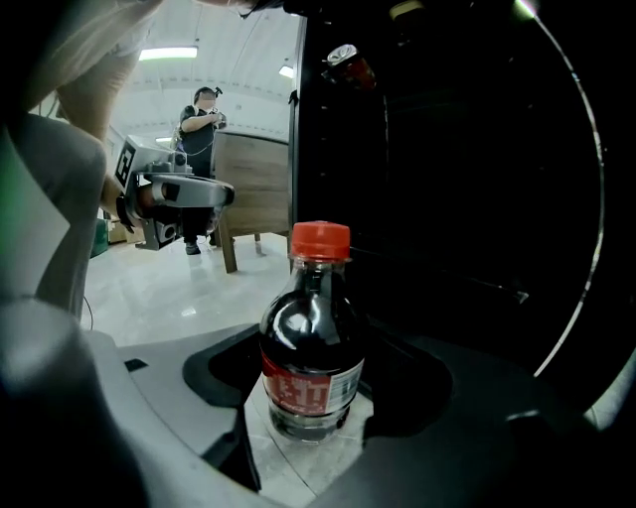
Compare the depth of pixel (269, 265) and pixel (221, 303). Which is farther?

Pixel (269, 265).

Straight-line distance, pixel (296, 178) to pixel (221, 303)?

526 mm.

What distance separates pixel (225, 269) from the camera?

826 mm.

